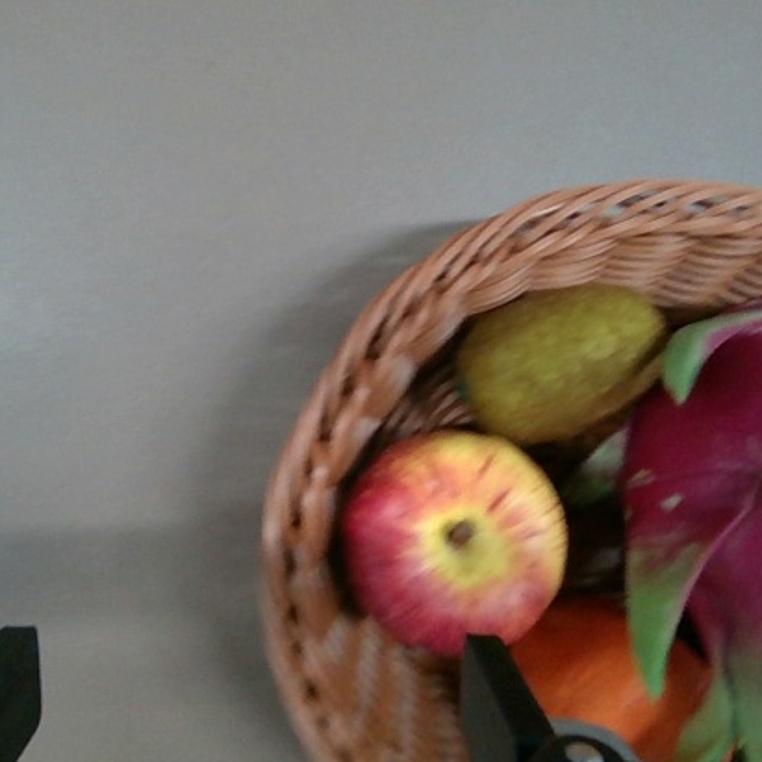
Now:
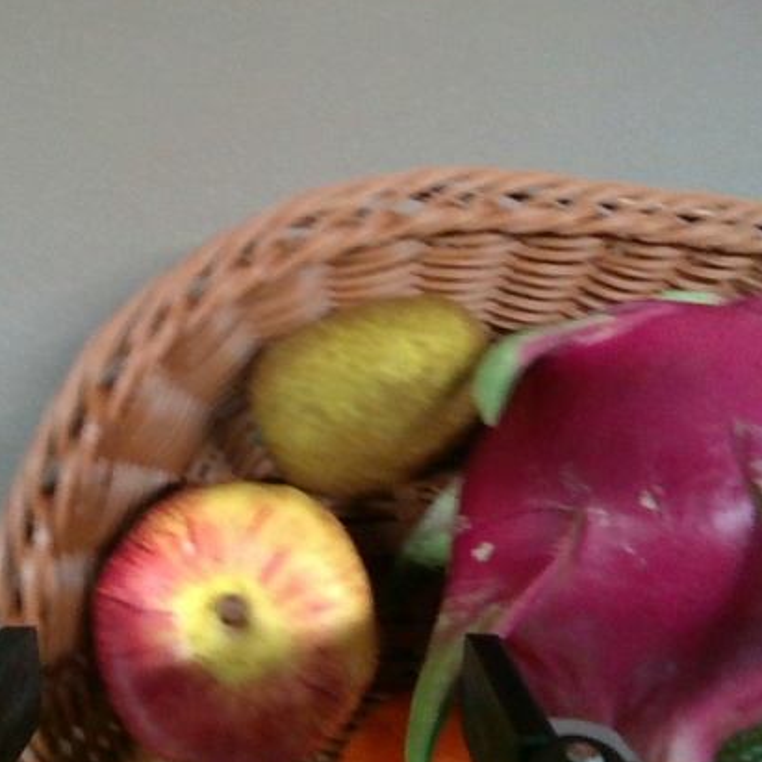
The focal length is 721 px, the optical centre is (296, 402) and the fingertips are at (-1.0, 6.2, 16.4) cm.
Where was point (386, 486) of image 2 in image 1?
[563, 437]
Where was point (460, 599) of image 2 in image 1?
[652, 539]
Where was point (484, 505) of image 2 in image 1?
[670, 463]
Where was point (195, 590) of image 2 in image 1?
[435, 518]
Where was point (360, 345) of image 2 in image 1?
[565, 329]
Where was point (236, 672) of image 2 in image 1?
[465, 580]
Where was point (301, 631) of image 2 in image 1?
[517, 551]
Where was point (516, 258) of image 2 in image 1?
[687, 253]
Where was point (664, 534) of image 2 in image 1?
out of view
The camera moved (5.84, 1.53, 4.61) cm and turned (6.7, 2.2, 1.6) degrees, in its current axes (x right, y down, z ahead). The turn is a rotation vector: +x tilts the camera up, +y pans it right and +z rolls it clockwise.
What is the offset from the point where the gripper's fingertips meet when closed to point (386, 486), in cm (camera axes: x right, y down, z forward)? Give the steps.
Same point in image 1: (563, 437)
Lens distortion: small
Corrected for the turn = (563, 437) rotated by (-6.7, -2.2, -1.6) degrees = (537, 514)
Parallax in x = 537 - 386 = 151 px
Pixels from centre = 537 - 296 = 241 px
Depth = (focal length * move right - pixels from centre * move ahead) / parallax = (721 * 5.84 - 241 * 4.61) / 151 = (4210.64 - 1111.01) / 151 = 3099.63 / 151 = 20.5 cm
Right of the camera = (x - centre x) * depth / focal length = (386 - 296) * 20.5 / 721 = 2.6 cm
Down from the camera = (y - centre y) * depth / focal length = (486 - 402) * 20.5 / 721 = 2.4 cm
From the fingertips = (right, down, depth) - fingertips = (2.6, 2.4, 20.5) - (-1.0, 6.2, 16.4) = (3.6, -3.8, 4.1) cm
Between the fingers? no
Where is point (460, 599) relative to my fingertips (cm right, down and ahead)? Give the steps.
Same point in image 1: (652, 539)
Lens distortion: small
Corrected for the turn = (652, 539) rotated by (-6.7, -2.2, -1.6) degrees = (633, 615)
Parallax in x = 633 - 460 = 173 px
Pixels from centre = 633 - 296 = 337 px
Depth = (focal length * move right - pixels from centre * move ahead) / parallax = (721 * 5.84 - 337 * 4.61) / 173 = (4210.64 - 1553.57) / 173 = 2657.07 / 173 = 15.4 cm
Right of the camera = (x - centre x) * depth / focal length = (460 - 296) * 15.4 / 721 = 3.5 cm
Down from the camera = (y - centre y) * depth / focal length = (599 - 402) * 15.4 / 721 = 4.2 cm
From the fingertips = (right, down, depth) - fingertips = (3.5, 4.2, 15.4) - (-1.0, 6.2, 16.4) = (4.5, -2.0, -1.0) cm
Between the fingers? no
